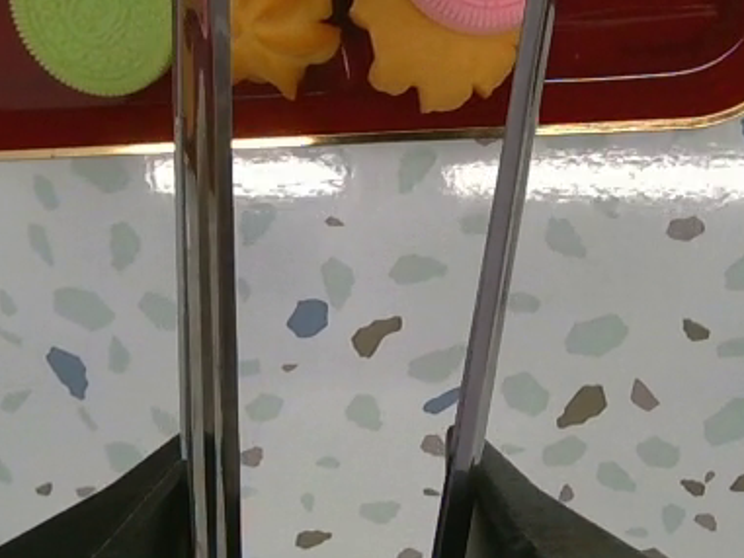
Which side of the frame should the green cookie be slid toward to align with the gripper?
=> right
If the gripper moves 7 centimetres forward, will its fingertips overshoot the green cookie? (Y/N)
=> N
